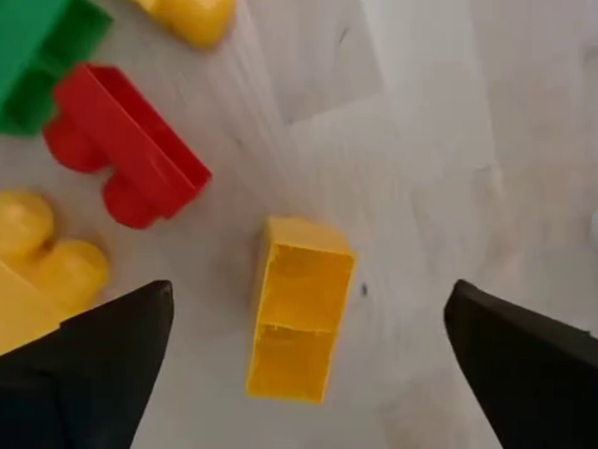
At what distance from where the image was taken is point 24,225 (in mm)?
160

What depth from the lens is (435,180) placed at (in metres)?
0.200

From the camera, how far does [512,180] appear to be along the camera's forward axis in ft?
0.675

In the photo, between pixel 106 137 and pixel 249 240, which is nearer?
pixel 106 137

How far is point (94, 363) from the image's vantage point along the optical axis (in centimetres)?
6.6

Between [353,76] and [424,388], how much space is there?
0.173 m

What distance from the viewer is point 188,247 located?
193 mm

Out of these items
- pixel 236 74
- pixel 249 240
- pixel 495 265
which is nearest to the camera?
pixel 236 74

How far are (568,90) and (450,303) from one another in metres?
0.151

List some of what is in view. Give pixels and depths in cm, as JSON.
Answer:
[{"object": "hollow yellow block", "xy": [298, 307], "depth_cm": 15.9}]

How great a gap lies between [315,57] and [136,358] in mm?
146

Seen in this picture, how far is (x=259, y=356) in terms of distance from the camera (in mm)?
171

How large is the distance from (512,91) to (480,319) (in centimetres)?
14.4

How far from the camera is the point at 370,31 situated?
17.9 cm

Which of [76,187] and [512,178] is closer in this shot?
[76,187]

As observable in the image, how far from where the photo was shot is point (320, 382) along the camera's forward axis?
0.166 metres

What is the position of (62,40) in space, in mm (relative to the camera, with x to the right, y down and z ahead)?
(-94, -73, 154)

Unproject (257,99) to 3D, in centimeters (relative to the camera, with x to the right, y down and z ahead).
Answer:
(-1.9, -5.6, 18.0)
